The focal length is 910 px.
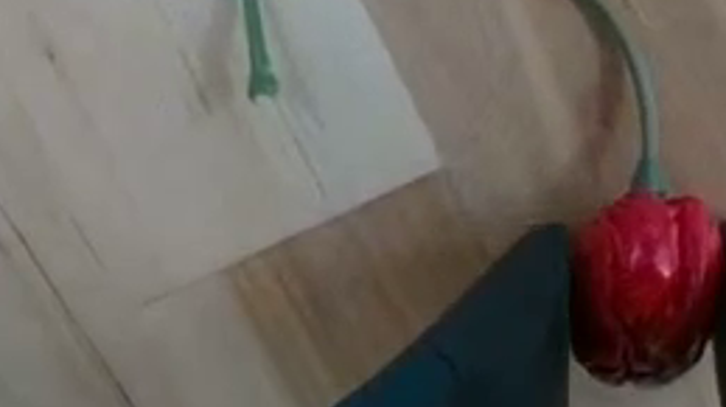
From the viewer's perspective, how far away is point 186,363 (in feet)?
0.40

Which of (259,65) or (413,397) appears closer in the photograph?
(413,397)

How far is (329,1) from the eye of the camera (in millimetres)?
103

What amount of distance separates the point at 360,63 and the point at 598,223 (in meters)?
0.03

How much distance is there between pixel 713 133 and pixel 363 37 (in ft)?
0.13

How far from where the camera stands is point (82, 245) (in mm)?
119

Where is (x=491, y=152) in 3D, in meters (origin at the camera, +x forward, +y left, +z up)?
(0.103, -0.015, 0.006)

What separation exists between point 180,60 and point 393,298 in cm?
3.7

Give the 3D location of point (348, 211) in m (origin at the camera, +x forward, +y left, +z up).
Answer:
(0.109, 0.001, -0.001)

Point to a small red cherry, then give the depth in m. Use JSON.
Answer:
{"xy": [648, 282], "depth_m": 0.088}

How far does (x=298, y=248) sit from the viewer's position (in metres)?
0.11

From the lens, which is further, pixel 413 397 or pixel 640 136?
pixel 640 136

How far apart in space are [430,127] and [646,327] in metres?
0.03

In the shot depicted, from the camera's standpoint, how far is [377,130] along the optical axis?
0.347 feet

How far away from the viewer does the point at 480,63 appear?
100mm

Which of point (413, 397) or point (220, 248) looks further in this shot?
point (220, 248)

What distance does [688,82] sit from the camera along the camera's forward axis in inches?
3.74

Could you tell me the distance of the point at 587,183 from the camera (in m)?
0.10
